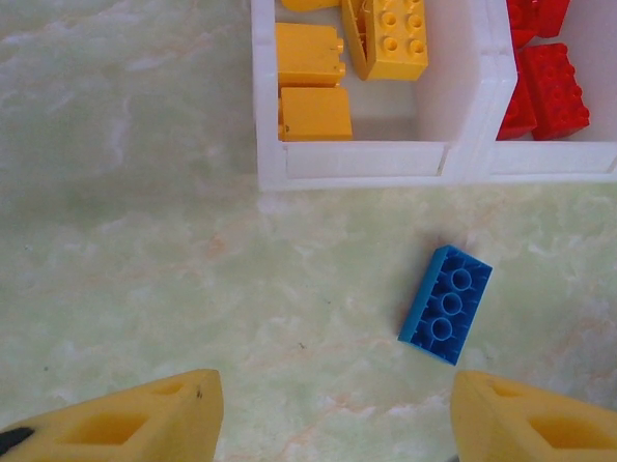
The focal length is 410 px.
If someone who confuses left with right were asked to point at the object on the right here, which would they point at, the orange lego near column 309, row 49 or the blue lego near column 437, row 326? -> the orange lego
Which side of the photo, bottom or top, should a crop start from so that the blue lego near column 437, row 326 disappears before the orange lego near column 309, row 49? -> bottom
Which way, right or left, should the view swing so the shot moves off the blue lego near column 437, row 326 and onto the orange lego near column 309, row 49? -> left
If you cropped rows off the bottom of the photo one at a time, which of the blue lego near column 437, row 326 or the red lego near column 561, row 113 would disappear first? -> the blue lego
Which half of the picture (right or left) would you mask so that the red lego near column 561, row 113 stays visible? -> left
